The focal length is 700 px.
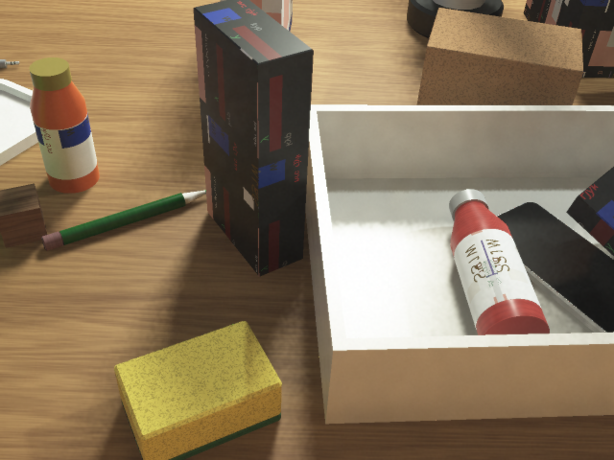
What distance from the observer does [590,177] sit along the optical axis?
2.144 feet

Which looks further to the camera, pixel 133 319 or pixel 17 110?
pixel 17 110

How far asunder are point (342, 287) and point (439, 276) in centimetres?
7.9

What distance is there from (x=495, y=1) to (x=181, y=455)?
0.68 meters

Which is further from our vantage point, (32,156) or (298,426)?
(32,156)

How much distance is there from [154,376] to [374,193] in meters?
0.28

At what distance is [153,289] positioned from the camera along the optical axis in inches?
20.88

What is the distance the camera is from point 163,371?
16.85 inches

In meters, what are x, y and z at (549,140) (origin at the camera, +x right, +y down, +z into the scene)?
(0.214, -0.079, 0.623)

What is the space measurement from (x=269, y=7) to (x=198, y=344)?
0.40 m

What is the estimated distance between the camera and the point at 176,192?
618 mm

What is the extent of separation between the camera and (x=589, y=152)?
63.5cm

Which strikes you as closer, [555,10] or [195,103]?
[195,103]

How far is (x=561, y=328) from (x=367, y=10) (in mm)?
543

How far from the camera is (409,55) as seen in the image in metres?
0.82

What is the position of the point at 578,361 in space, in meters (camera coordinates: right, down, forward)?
(0.163, 0.079, 0.422)

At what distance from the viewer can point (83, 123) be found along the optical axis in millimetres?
580

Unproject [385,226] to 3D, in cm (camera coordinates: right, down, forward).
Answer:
(6.6, -0.3, 59.0)

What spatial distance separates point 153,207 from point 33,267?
0.344 ft

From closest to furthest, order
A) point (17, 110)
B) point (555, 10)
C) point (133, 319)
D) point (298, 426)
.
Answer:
1. point (298, 426)
2. point (133, 319)
3. point (17, 110)
4. point (555, 10)

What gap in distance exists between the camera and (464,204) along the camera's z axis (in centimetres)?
56.3

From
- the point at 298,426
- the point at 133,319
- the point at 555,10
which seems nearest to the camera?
the point at 298,426

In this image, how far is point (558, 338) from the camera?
16.27 inches
